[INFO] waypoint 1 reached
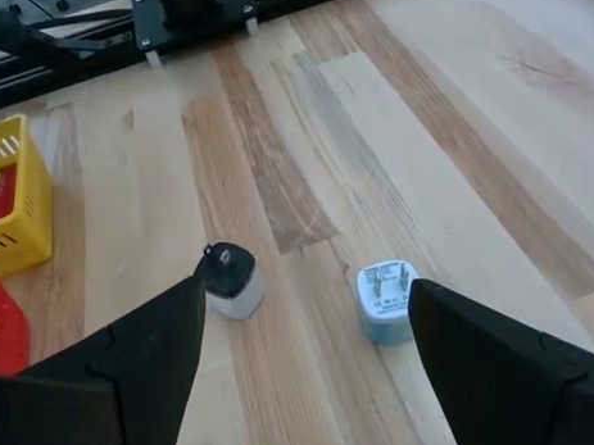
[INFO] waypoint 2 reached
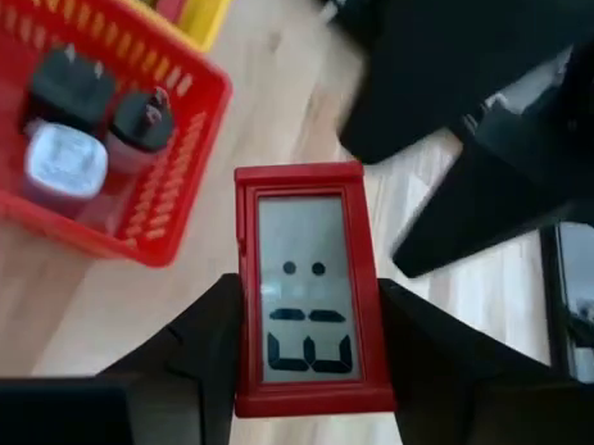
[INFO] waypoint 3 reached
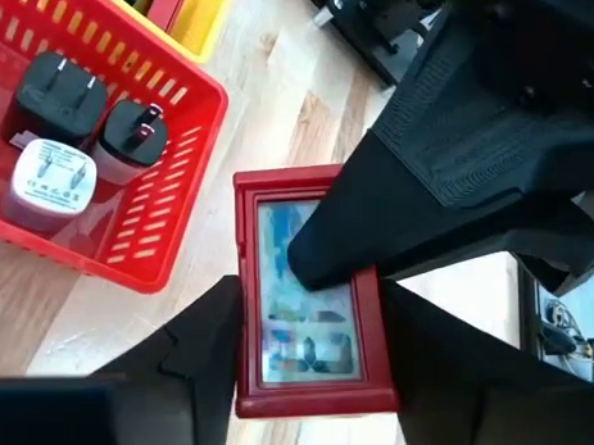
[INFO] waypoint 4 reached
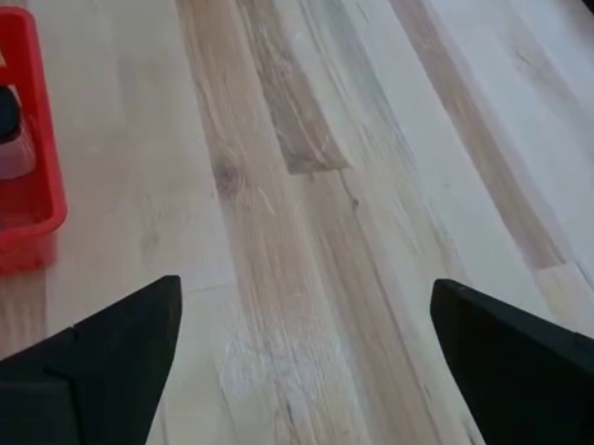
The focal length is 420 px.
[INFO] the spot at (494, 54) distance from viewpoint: 35.3 cm
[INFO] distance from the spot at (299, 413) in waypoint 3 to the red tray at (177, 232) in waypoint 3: 10.9 cm
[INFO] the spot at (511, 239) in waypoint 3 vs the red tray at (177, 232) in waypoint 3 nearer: The spot at (511, 239) in waypoint 3
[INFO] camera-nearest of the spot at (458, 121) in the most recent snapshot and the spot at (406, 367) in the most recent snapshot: The spot at (406, 367) in the most recent snapshot
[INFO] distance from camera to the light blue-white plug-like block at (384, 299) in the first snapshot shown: 20.1 cm
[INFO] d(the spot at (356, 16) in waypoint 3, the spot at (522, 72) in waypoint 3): 34.6 cm
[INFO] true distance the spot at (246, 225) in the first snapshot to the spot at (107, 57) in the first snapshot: 27.8 cm
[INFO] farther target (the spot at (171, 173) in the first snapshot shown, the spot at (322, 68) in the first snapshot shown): The spot at (322, 68) in the first snapshot shown
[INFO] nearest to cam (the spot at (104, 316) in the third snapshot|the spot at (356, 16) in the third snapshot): The spot at (104, 316) in the third snapshot
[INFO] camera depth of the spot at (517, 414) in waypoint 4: 7.8 cm
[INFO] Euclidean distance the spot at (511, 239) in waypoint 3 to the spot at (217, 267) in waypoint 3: 17.2 cm
